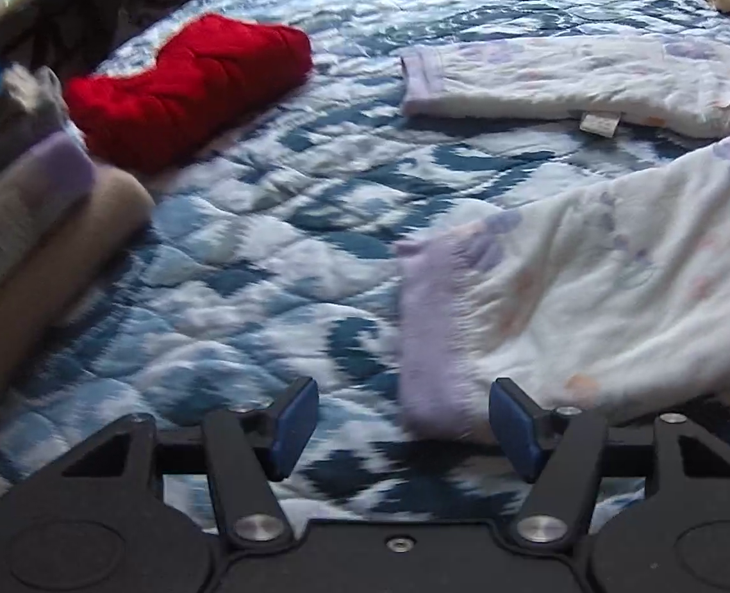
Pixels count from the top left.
Between the blue patterned quilt near 284,263 and the spot at 373,447, which is nearer the lens? Return JSON.
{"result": "spot at 373,447"}

700mm — is the red knit near 186,82 closer than that to the camera? Return JSON.
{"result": true}

